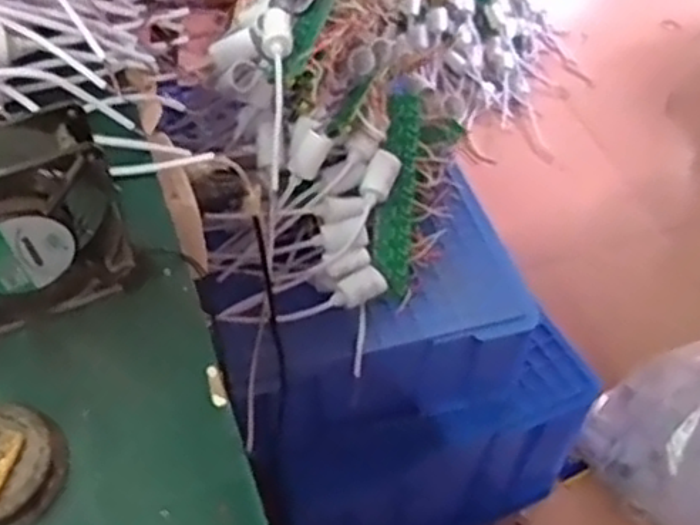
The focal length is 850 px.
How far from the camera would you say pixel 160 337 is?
0.491m

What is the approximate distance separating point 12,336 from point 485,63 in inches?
64.97

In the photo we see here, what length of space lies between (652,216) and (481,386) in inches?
35.47

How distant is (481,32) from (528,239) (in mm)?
516

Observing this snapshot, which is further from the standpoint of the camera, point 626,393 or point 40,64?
point 626,393

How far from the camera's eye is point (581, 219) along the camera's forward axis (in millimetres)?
1815

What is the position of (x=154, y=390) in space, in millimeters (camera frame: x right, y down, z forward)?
(-111, 72, 469)

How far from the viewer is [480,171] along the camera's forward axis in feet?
5.974

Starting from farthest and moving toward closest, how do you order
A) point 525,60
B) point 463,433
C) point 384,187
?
1. point 525,60
2. point 463,433
3. point 384,187

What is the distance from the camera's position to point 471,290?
94.1 cm

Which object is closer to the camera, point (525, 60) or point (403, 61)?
point (403, 61)

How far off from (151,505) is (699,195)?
63.02 inches

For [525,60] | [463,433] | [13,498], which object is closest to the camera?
[13,498]

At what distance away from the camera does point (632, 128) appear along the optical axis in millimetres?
1905

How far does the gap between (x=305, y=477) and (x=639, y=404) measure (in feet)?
1.766

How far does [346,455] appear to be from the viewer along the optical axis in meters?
0.997

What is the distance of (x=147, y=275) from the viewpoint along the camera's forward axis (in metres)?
0.514

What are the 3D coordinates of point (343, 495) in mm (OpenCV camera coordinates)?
(-9, 291, 1052)

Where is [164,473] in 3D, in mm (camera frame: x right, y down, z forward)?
(-98, 111, 436)

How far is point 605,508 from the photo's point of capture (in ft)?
4.327

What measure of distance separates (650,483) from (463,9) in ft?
3.972

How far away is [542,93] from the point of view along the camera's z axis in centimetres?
197.7

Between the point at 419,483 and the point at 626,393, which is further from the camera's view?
the point at 626,393
